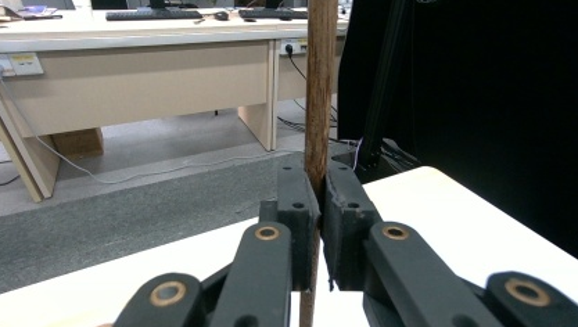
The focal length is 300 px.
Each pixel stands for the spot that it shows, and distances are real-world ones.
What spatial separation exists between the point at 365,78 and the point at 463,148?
22.50 inches

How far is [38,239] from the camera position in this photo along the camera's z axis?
4.037ft

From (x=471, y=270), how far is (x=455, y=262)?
22mm

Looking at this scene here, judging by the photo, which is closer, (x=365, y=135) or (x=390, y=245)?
(x=390, y=245)

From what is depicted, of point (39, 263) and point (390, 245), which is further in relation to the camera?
point (39, 263)

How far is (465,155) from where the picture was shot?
1.27 m

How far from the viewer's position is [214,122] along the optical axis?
7.241 ft

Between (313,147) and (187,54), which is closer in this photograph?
(313,147)

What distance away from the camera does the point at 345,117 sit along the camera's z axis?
167.7 cm

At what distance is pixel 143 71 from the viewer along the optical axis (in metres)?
1.33

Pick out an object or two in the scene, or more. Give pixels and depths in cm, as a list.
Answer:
- stick (320, 86): 8.6 cm

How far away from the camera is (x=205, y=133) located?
6.758 feet

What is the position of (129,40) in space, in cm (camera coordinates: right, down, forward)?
(-65.1, -50.1, 121.7)

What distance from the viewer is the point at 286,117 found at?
2323mm

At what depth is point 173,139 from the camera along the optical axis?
1979mm

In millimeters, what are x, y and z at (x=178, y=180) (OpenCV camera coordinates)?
(-597, 94, 1616)

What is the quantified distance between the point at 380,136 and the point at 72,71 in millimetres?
1471

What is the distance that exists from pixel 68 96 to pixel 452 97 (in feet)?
5.30
